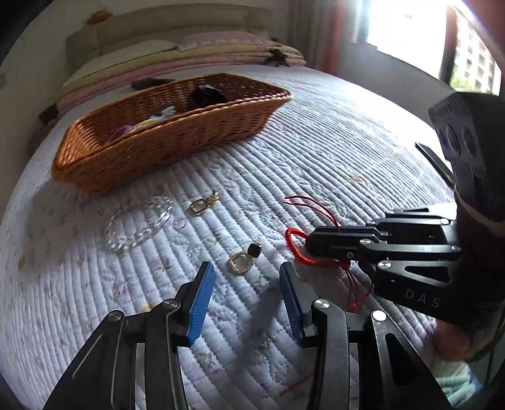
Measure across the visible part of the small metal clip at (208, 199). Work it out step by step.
Actual size ~ 2.9 cm
Edge pixels: (192, 211), (218, 192)
Size in pixels = sqrt((218 - 192)**2 + (211 - 192)**2) = 32 px
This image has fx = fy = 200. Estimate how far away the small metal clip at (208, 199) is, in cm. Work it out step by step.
Depth = focal length * actual size / size in pixels = 200 * 2.9 / 32 = 18.1 cm
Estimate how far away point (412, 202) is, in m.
0.189
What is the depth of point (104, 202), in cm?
16.4
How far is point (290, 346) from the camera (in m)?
0.098
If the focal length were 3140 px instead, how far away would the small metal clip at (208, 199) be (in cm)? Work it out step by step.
Depth = focal length * actual size / size in pixels = 3140 * 2.9 / 32 = 284.6 cm
